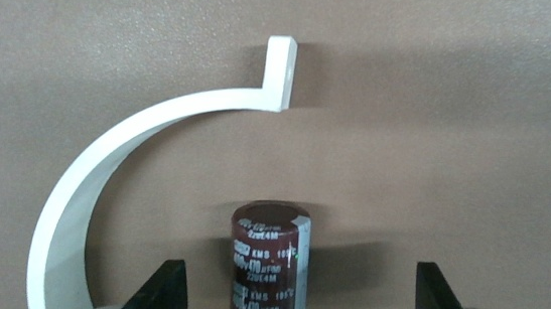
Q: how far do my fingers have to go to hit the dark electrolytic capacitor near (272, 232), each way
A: left 0.8 centimetres, up 3.1 centimetres and back 2.6 centimetres
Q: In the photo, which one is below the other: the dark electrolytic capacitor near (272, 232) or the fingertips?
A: the fingertips
